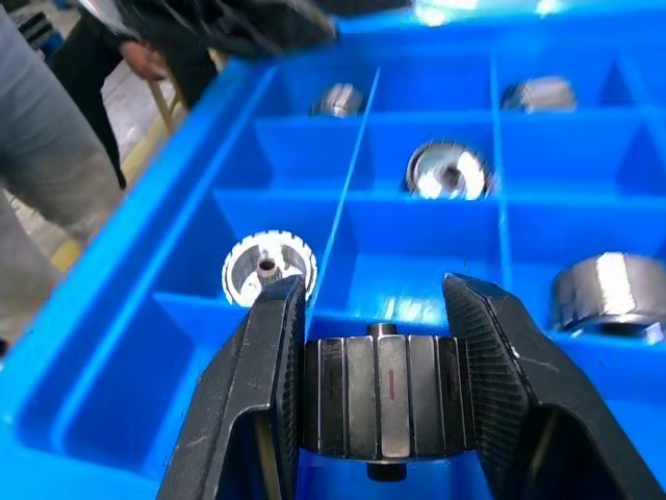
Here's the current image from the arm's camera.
Q: Next: the spot at (607, 369) or the spot at (363, 279), which is closer to the camera?
A: spot at (607, 369)
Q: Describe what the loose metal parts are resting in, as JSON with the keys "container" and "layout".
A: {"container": "plastic tray", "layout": "divided into rectangular compartments"}
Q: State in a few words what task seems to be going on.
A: Picking or sorting metal parts
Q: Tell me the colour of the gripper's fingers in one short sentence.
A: The gripper's fingers are black.
Q: How far off is the spot at (231, 285) from whoever took this picture? Give it in millimeters. Number only.
A: 150
Q: What's the distance from my viewpoint to the metal roller at pixel (381, 396)? Give it in millimeters. Number only.
A: 75
